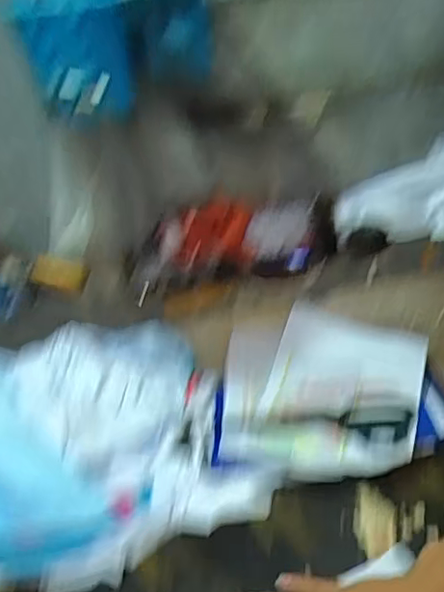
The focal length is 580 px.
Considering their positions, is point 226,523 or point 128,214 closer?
point 226,523

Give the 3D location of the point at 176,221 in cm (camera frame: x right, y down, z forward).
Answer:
(-6.2, -10.4, 86.9)

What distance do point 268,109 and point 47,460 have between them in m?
0.54

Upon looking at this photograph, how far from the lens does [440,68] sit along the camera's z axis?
31.73 inches

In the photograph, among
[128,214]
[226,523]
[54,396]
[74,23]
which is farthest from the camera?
[128,214]

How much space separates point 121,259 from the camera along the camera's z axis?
2.835 feet

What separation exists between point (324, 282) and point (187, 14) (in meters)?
0.38

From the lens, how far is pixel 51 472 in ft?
2.28

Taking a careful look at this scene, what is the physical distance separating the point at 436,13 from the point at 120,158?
0.43m

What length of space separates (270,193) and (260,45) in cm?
20.4

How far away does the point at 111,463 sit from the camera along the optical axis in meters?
0.72

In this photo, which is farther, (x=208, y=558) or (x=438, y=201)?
(x=438, y=201)

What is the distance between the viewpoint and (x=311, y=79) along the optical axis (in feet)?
2.65

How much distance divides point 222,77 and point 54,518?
0.57m

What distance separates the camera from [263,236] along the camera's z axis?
0.86m

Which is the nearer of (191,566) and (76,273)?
(191,566)

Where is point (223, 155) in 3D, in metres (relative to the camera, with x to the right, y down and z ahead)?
(0.006, -0.187, 0.825)

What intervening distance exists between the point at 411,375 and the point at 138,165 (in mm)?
460

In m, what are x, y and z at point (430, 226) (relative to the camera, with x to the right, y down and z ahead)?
(0.317, -0.103, 0.870)

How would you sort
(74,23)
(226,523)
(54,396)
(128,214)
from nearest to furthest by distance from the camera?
(74,23) < (226,523) < (54,396) < (128,214)

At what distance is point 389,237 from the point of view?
887mm

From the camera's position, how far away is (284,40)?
76.5 cm

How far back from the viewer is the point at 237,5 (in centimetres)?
73.6
